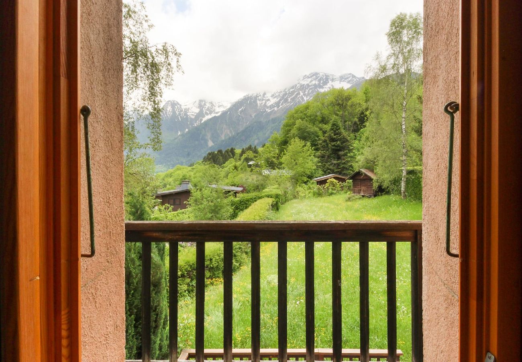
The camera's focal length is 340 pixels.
> From end to end, how long is the wooden handrail?
About 124.2 cm.
> Tell me how long the metal window latch at (450, 112) is, end to end.
About 38.9 cm.
